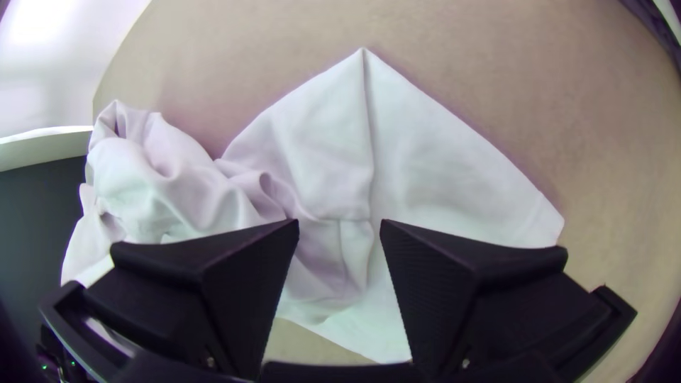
Comparing the point at (160,83) and the point at (374,100), the more distant object is the point at (160,83).
The distance of the point at (355,331) from the point at (169,40) is about 32.9 cm.
Given the point at (214,56) and the point at (427,201), the farther one from the lens is the point at (214,56).
Checking the point at (435,84) against the point at (169,40), the one with less depth is the point at (435,84).
The estimated depth of the point at (355,331) from the camera is 14.9 cm.
